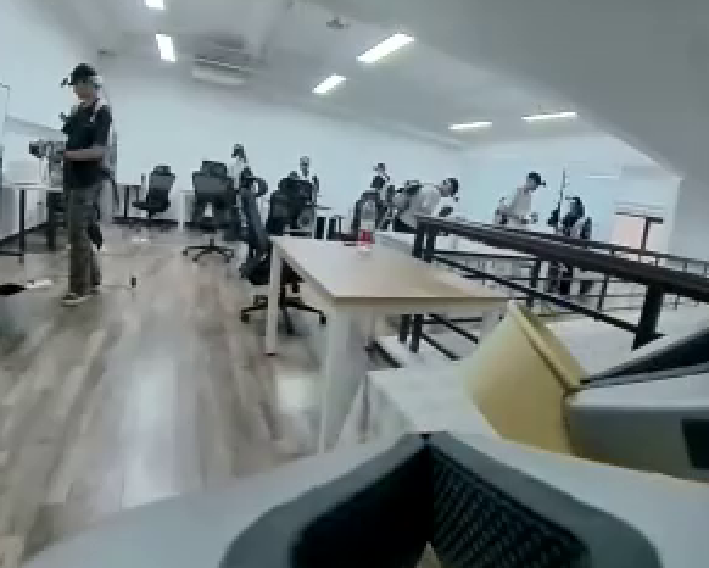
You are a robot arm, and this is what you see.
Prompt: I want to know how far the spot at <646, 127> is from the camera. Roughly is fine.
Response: Approximately 3.0 m

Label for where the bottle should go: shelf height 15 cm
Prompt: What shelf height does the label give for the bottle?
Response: 15 cm

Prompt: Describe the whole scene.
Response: Several people, some wearing caps, are spread around a bright room with tables, dark office chairs and ceiling lights. A light wooden-topped table with a bottle on it stands near the middle, beside a dark metal railing. Part of a grey and black device fills the bottom edge, and a yellowish object sits at the right.

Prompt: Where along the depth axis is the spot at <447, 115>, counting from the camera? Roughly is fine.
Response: Approximately 5.8 m

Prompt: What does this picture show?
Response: It shows a large white-walled room with a wooden-look floor, where several people are standing or working around tables and office chairs.

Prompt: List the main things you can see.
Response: People, tables, office chairs, a bottle, a railing, ceiling lights

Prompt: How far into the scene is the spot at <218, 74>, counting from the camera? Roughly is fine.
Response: Approximately 6.0 m

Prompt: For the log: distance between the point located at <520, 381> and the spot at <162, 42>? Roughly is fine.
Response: Approximately 6.4 m

